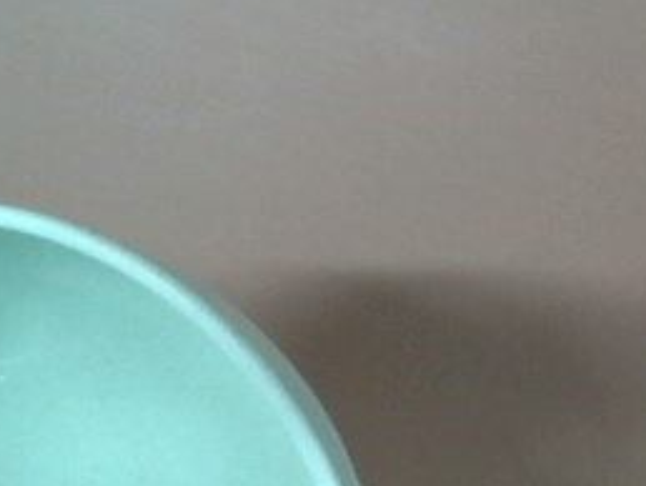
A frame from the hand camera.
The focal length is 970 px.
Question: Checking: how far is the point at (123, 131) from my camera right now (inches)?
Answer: 10.9 in

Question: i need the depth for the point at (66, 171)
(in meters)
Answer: 0.283 m

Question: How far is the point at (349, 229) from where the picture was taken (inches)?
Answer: 10.4 in

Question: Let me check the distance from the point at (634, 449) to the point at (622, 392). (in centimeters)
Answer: 1.6 cm

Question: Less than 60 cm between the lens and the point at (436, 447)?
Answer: yes

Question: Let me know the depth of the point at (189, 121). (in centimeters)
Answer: 27.2 cm

